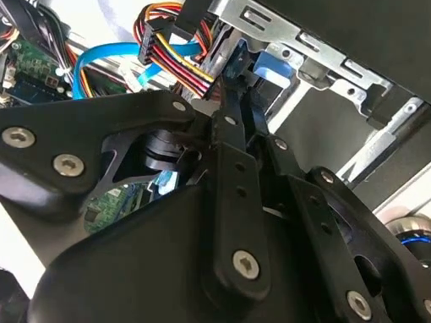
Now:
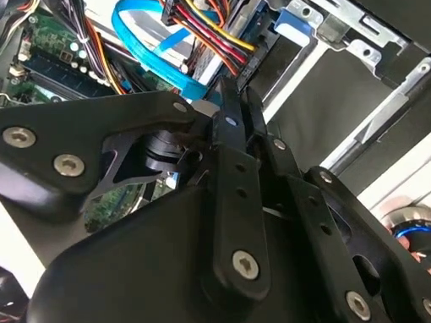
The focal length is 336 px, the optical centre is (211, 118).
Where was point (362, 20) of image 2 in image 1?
[344, 64]
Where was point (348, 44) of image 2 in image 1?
[332, 81]
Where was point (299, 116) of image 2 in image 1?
[290, 137]
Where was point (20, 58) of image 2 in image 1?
[5, 86]
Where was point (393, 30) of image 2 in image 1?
[376, 73]
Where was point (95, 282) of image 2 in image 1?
on the gripper
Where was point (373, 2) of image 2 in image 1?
[354, 47]
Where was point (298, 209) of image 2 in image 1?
on the gripper
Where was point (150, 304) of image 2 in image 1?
on the gripper
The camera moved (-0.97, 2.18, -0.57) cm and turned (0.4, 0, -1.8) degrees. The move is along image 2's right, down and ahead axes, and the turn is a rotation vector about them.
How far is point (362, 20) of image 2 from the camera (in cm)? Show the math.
Same point in image 1: (344, 64)
Lens distortion: small
Without the rotation = (344, 64) rotated by (-0.4, 0, 1.8) degrees = (345, 71)
Shift in y = 71 - 20 = 51 px
Pixels from centre = 71 - 118 = -47 px
Depth = (focal length * move down - pixels from centre * move ahead) / shift = (336 * 2.18 - (-47) * (-0.57)) / 51 = (732.48 - 26.79) / 51 = 705.69 / 51 = 13.8 cm
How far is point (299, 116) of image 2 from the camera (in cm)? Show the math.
Same point in image 1: (290, 137)
Lens distortion: small
Without the rotation = (290, 137) rotated by (-0.4, 0, 1.8) degrees = (289, 142)
Shift in y = 142 - 116 = 26 px
Pixels from centre = 142 - 118 = 24 px
Depth = (focal length * move down - pixels from centre * move ahead) / shift = (336 * 2.18 - 24 * (-0.57)) / 26 = (732.48 - (-13.68)) / 26 = 746.16 / 26 = 28.7 cm
